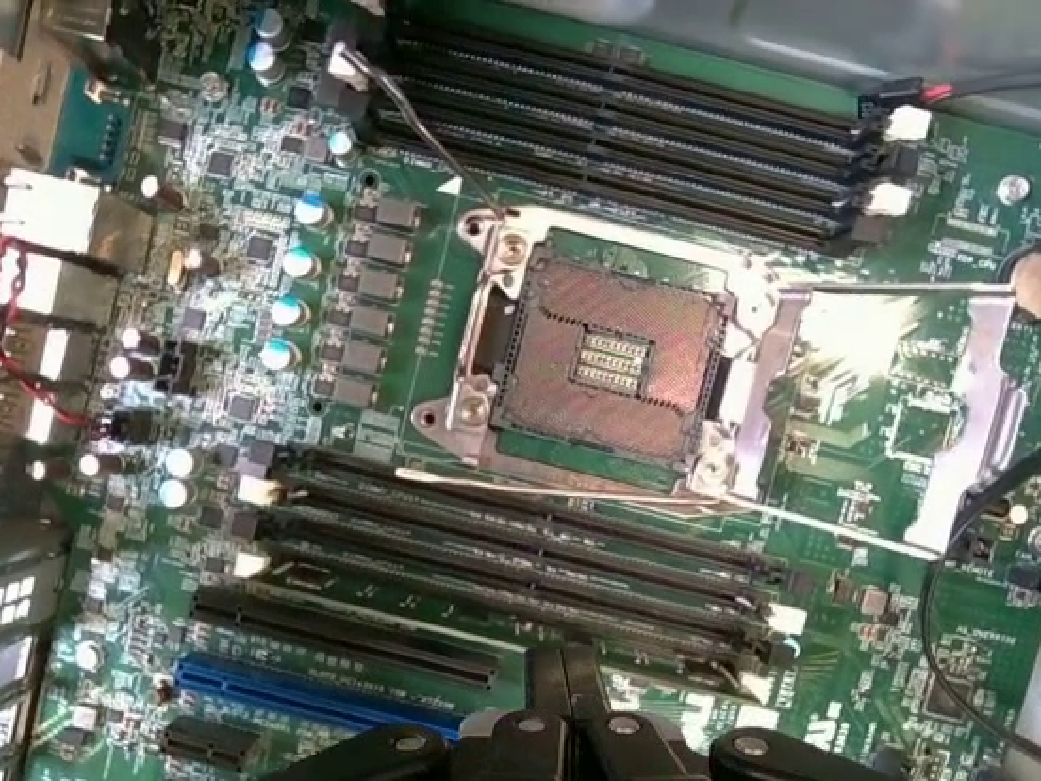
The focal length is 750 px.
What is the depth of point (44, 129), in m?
0.194
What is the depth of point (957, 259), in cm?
20.9
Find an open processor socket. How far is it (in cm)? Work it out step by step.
Pixel: (600, 359)
Edges: (701, 500), (747, 252)
Span in pixels = sqrt((747 - 701)^2 + (500 - 252)^2) = 252 px
True span ≈ 7.2 cm
Depth = focal length * true span / span in pixels = 750 * 7.2 / 252 = 21.4 cm
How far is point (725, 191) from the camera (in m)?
0.209
